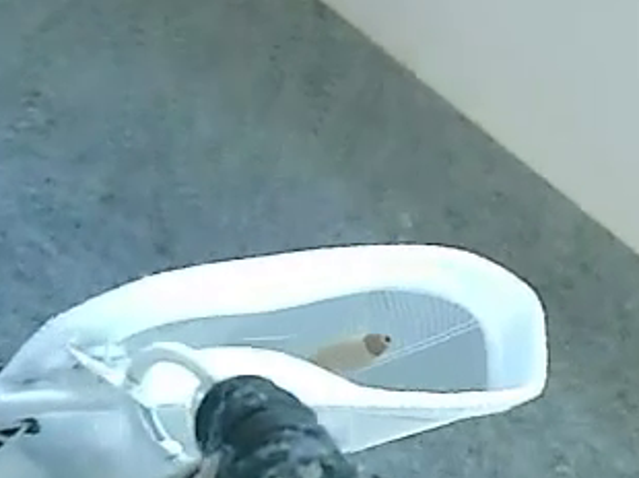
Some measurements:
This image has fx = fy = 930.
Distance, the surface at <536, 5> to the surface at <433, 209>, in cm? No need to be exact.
Around 12 centimetres, point to point.
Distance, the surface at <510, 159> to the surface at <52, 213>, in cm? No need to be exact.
Around 27 centimetres, point to point.
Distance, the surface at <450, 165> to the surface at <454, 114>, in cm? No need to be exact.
Around 4 centimetres, point to point.
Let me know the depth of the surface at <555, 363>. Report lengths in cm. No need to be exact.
48 centimetres from the camera.
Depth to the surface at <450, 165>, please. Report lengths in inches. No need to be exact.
The depth is 22 inches.
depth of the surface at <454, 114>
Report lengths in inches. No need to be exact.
The surface at <454, 114> sits about 23 inches away.
